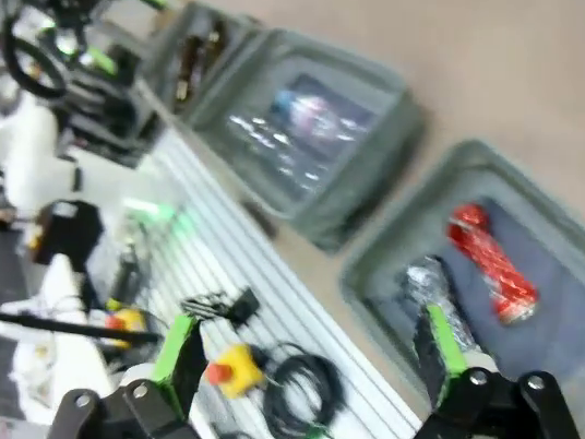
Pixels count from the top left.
distance the point at [331, 257] and the point at [438, 214]
(Unit: millimeters)
=> 153 mm
distance the point at [109, 190] and the point at [98, 107]
(Unit: millimeters)
=> 1854 mm
distance the point at [570, 123] and the point at [296, 417]
(Unit: millimeters)
=> 593 mm
What's the depth of the point at [98, 107] in this frame? (Unit: millimeters)
=> 2385 mm
i need the depth for the point at [296, 417]
(Unit: millimeters)
=> 610 mm
